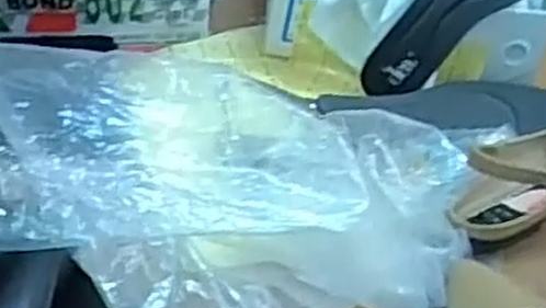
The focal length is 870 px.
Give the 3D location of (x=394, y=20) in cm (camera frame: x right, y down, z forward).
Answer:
(10.4, -11.5, 75.4)

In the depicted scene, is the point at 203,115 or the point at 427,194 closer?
the point at 203,115

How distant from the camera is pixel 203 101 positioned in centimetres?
48.1

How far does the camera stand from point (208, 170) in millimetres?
461

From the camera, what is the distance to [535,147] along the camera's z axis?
724 millimetres

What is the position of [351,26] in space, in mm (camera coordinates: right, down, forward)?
(68, -111, 766)

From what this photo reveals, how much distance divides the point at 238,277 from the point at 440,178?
19.3cm

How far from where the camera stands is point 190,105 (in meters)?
0.477

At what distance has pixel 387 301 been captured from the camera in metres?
0.564

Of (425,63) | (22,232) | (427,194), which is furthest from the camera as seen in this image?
(425,63)

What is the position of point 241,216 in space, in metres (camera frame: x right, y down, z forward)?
(-0.016, 0.033, 0.451)

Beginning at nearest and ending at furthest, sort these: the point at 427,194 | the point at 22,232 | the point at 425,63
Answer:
the point at 22,232 < the point at 427,194 < the point at 425,63

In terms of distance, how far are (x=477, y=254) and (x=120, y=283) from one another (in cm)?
30.1

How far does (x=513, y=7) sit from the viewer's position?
793 millimetres

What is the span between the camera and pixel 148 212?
448 millimetres

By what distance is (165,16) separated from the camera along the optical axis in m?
0.789

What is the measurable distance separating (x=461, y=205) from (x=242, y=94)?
0.804 feet

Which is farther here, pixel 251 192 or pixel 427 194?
pixel 427 194

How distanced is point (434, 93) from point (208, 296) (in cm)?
35.6

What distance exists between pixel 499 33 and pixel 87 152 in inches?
18.31

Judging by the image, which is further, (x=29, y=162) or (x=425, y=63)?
(x=425, y=63)

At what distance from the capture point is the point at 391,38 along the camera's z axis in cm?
75.5

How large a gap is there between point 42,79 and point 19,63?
0.017 metres
